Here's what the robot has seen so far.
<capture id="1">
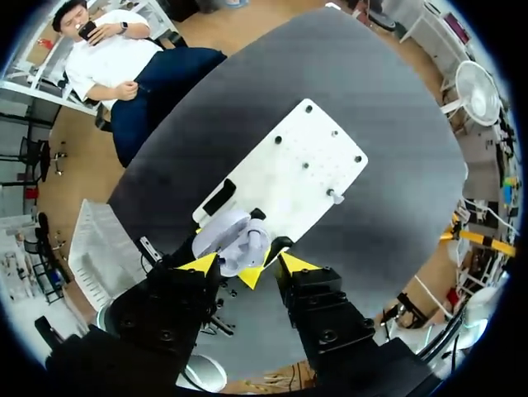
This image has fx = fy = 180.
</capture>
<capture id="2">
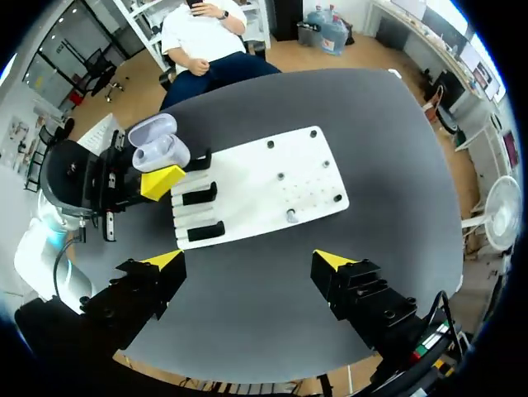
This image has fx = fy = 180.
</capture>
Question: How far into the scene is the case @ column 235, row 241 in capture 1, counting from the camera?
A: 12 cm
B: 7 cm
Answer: A

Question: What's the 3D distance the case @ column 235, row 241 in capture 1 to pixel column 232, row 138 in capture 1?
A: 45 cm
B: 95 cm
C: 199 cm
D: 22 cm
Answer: D

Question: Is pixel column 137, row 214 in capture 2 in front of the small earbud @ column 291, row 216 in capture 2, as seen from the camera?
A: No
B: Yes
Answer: A

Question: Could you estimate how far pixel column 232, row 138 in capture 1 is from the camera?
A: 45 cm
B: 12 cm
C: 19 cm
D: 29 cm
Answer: D

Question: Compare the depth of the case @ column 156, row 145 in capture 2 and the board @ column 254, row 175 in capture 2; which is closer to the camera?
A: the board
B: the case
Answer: B

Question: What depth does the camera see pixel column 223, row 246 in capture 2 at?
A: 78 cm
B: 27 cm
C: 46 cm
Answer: B

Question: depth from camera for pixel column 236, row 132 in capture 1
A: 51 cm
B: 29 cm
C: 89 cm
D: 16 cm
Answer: B

